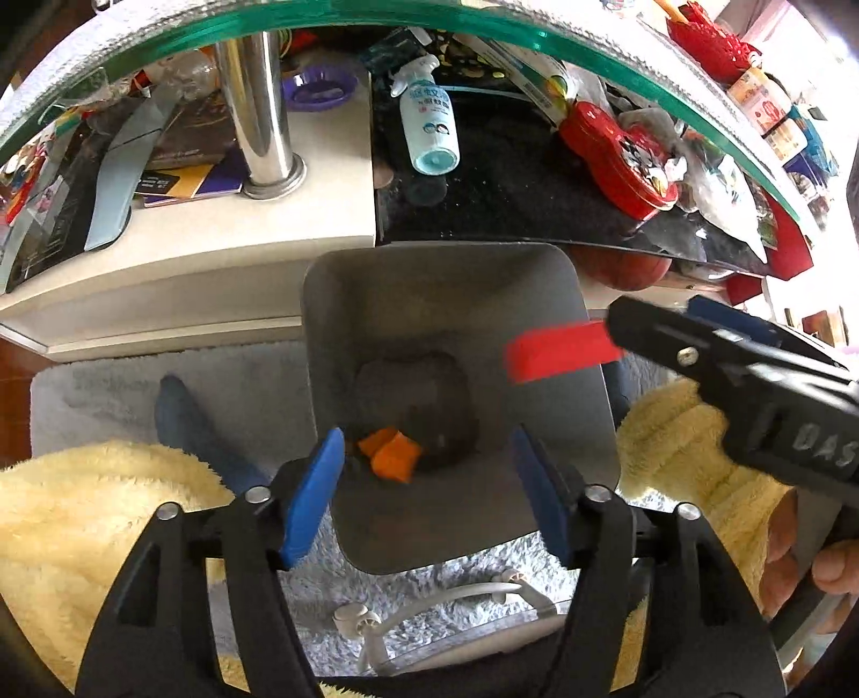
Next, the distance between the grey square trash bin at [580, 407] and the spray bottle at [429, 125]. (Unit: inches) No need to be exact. 9 inches.
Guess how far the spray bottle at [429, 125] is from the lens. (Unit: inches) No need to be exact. 8 inches.
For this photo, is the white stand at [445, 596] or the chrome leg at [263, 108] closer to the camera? The chrome leg.
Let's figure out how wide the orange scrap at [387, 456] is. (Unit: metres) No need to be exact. 0.03 metres.
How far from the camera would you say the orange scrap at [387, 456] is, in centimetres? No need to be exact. 17 centimetres.
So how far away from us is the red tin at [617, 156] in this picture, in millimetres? 255 millimetres.
